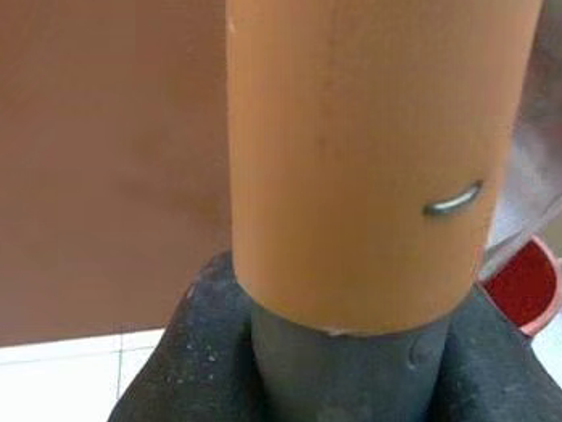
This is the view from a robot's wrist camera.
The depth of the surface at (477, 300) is 7.5cm.
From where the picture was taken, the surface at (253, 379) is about 6.7cm away.
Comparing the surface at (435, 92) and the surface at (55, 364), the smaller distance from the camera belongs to the surface at (435, 92).
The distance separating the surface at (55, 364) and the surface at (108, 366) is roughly 8.7cm.
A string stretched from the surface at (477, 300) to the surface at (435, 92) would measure 3.0cm.
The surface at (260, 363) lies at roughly 6.7cm from the camera.
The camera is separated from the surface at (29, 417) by 94.7cm.
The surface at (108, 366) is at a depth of 102.4cm.
